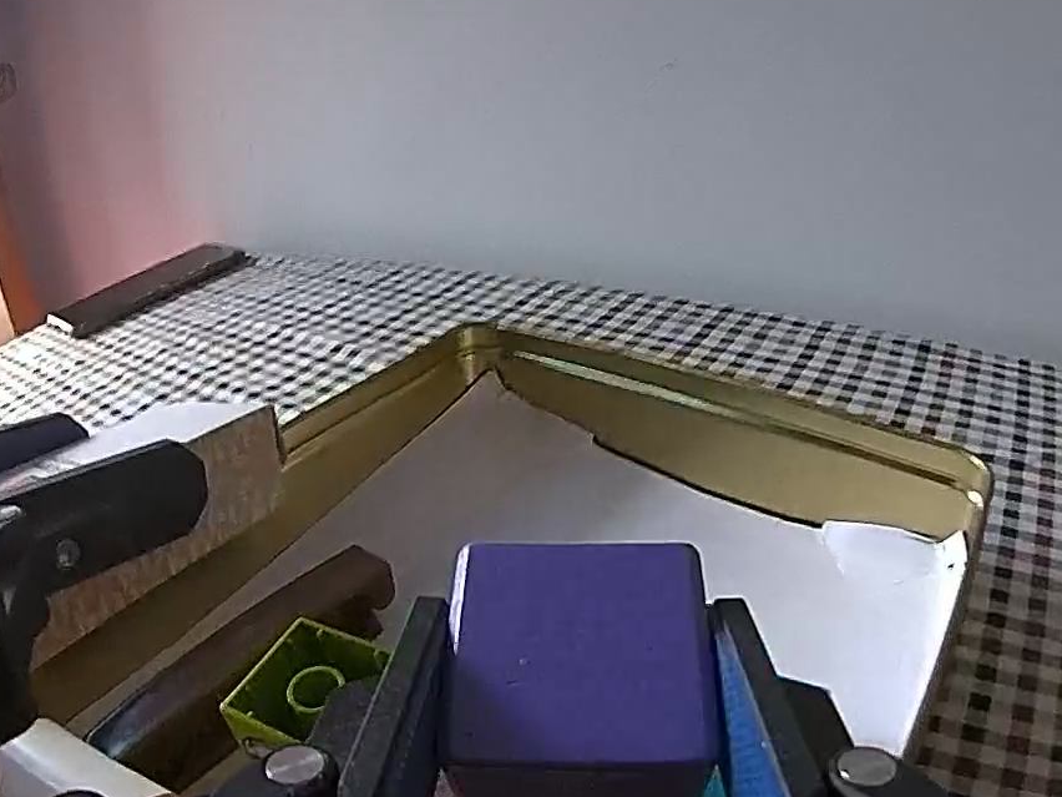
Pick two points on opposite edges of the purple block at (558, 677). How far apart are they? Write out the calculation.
Physical size ≈ 3.7 cm
Endpoints: (451, 677), (716, 677)
Size in pixels = 716 − 451 = 265 px
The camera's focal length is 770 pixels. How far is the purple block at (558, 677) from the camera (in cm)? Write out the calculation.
Depth = focal length × physical size ÷ size in pixels = 770 × 3.7 ÷ 265 = 10.8 cm
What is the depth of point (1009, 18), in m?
0.290
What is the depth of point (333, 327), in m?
0.428
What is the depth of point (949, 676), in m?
0.192
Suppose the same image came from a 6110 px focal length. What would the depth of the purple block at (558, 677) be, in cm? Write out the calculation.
Depth = focal length × physical size ÷ size in pixels = 6110 × 3.7 ÷ 265 = 85.3 cm
